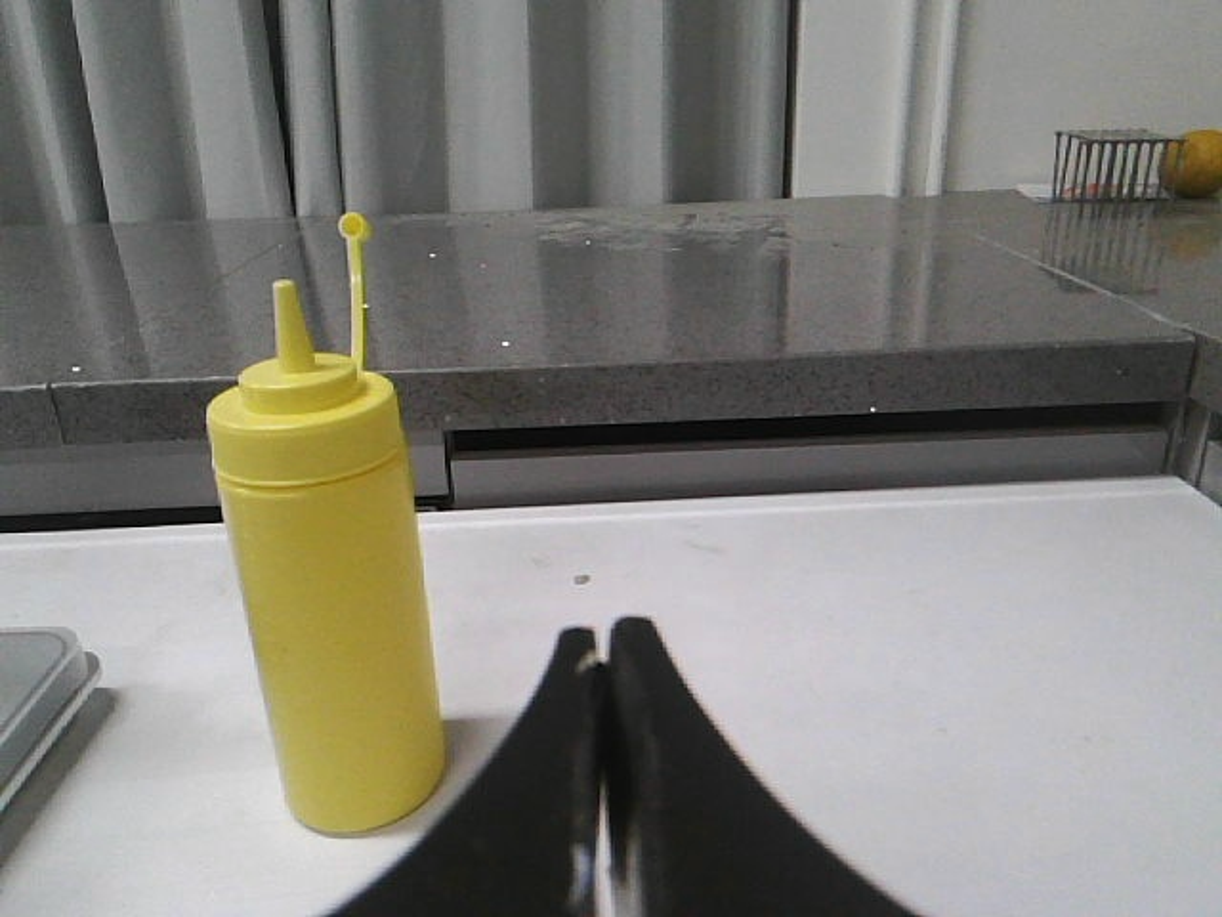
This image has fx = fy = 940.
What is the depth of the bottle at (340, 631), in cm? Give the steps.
Real span: about 20.3 cm
Endpoints: (279, 281), (376, 830)
Span in pixels = sqrt((376 - 279)^2 + (830 - 281)^2) = 558 px
Depth = focal length * real span / span in pixels = 940 * 20.3 / 558 = 34.2 cm
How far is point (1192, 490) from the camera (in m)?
0.588
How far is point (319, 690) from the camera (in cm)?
32.6
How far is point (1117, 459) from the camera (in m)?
0.599
